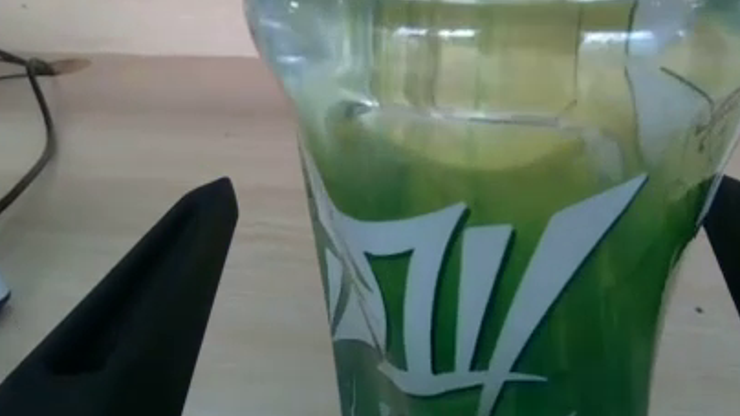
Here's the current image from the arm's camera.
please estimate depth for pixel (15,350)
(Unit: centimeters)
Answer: 26.1 cm
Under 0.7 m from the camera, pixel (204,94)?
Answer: yes
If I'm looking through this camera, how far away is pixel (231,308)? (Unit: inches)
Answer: 10.6 in
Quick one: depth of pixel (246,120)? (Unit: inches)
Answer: 17.1 in
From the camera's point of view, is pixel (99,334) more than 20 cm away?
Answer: no
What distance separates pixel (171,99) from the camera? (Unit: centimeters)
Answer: 48.1 cm
